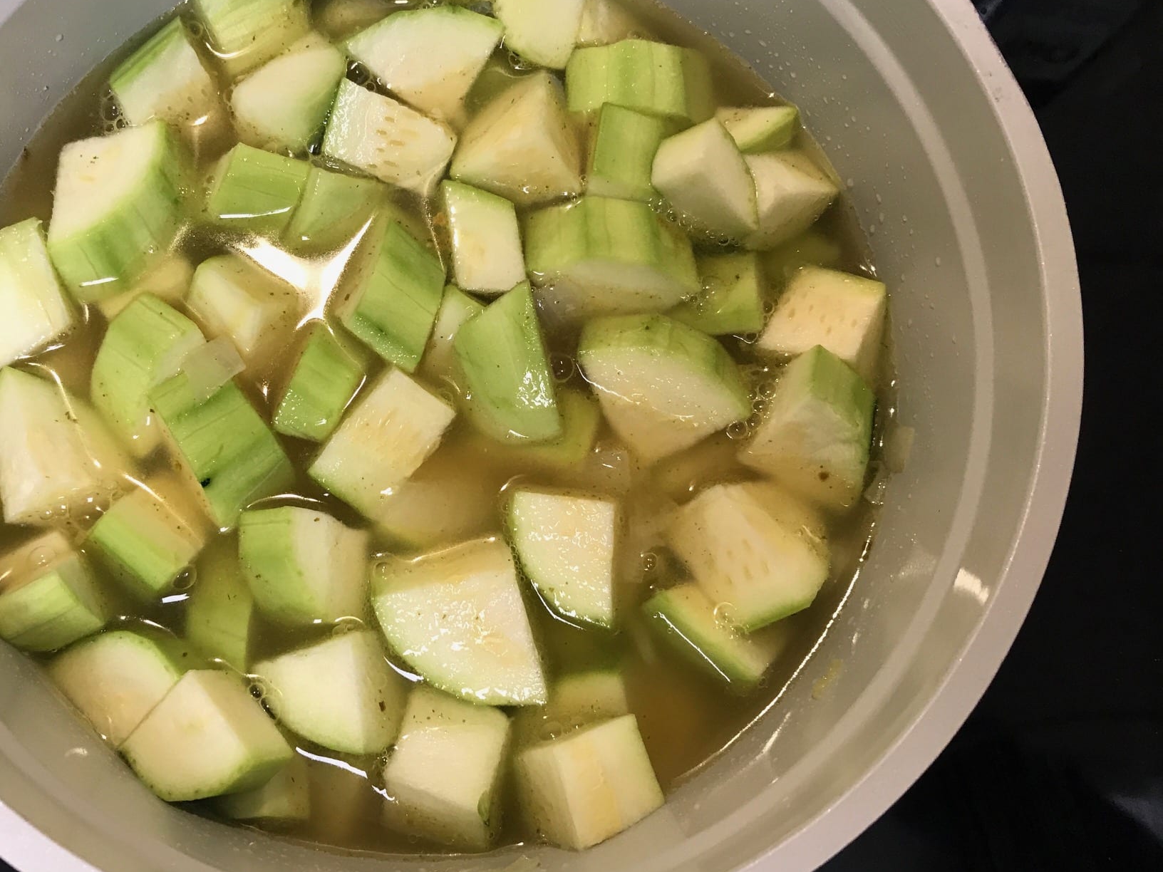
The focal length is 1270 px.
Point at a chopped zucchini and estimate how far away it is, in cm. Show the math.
Position in the image: (660, 382)
Opposite edges: (580, 338), (735, 422)
Size in the image = √((735 - 580)² + (422 - 338)²) = 176 px
Real size ≈ 4.1 cm
Depth = focal length × real size / size in the image = 1270 × 4.1 / 176 = 29.6 cm
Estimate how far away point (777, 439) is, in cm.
29.7
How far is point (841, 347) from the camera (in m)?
0.299
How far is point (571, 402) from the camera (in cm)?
30.3
